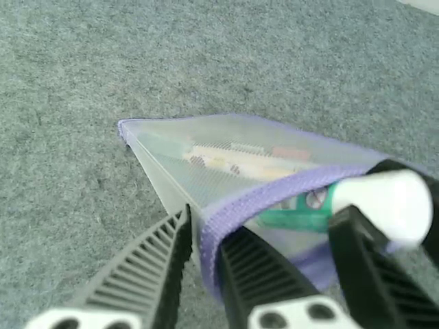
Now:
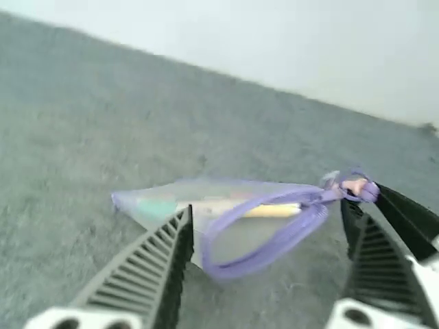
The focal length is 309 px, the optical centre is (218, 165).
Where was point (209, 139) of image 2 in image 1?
[256, 61]
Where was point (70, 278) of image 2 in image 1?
[74, 239]
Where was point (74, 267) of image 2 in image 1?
[79, 226]
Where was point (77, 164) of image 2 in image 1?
[81, 92]
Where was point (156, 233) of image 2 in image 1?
on the gripper
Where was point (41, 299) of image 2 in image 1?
[40, 264]
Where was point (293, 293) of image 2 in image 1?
hidden
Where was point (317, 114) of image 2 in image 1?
[406, 27]
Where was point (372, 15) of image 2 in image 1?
out of view
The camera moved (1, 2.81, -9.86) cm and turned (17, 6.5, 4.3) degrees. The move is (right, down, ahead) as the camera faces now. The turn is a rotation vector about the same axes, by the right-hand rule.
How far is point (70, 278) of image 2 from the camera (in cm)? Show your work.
Match in image 1: (74, 239)
Lens distortion: small
Corrected for the turn = (74, 239) rotated by (-17, -6.5, -4.3) degrees = (15, 371)
Parallax in y = 371 - 278 = 93 px
Pixels from centre = 371 - 165 = 206 px
Depth = (focal length × move down - pixels from centre × move ahead) / parallax = (309 × 2.81 - 206 × (-9.86)) / 93 = (868.29 - (-2031.16)) / 93 = 2899.45 / 93 = 31.2 cm
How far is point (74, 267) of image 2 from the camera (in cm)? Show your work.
Match in image 1: (79, 226)
Lens distortion: small
Corrected for the turn = (79, 226) rotated by (-17, -6.5, -4.3) degrees = (23, 353)
Parallax in y = 353 - 267 = 86 px
Pixels from centre = 353 - 165 = 188 px
Depth = (focal length × move down - pixels from centre × move ahead) / parallax = (309 × 2.81 - 188 × (-9.86)) / 86 = (868.29 - (-1853.68)) / 86 = 2721.97 / 86 = 31.7 cm
